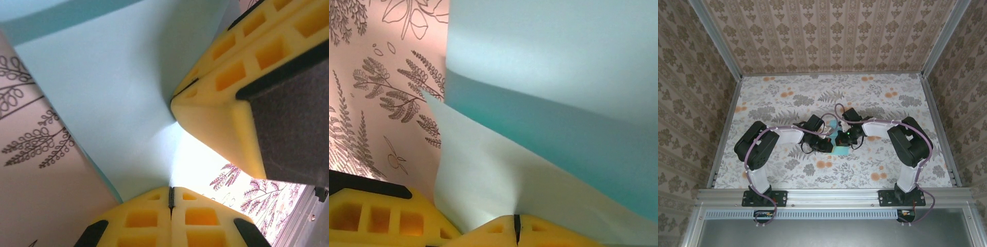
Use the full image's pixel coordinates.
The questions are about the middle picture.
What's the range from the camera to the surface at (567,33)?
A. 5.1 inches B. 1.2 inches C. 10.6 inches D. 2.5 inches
D

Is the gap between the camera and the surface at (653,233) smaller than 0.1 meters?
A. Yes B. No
A

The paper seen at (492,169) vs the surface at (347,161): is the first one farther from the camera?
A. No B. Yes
A

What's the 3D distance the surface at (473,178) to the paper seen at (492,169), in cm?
1.2 centimeters

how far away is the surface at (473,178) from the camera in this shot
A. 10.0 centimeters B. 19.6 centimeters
A

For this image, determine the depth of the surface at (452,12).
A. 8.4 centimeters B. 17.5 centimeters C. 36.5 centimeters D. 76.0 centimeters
A

